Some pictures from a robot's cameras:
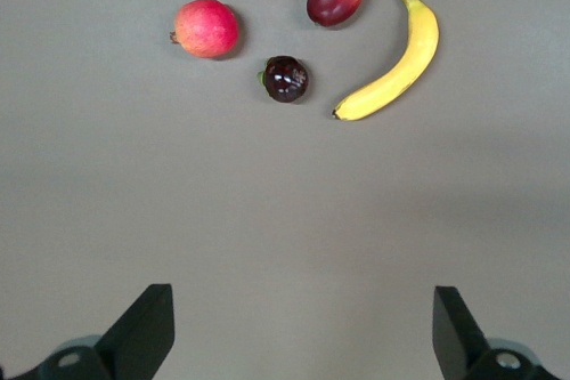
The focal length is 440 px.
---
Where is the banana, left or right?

right

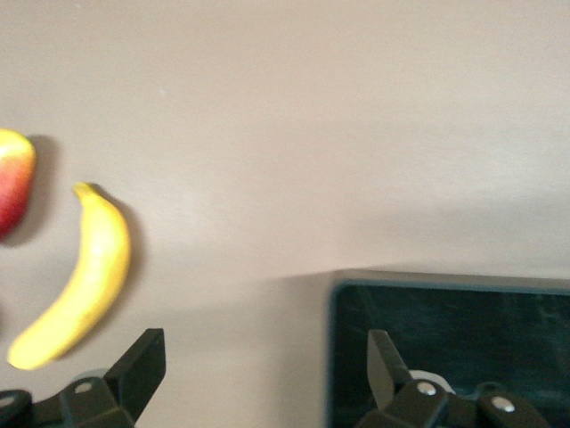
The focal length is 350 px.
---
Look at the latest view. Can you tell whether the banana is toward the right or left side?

left

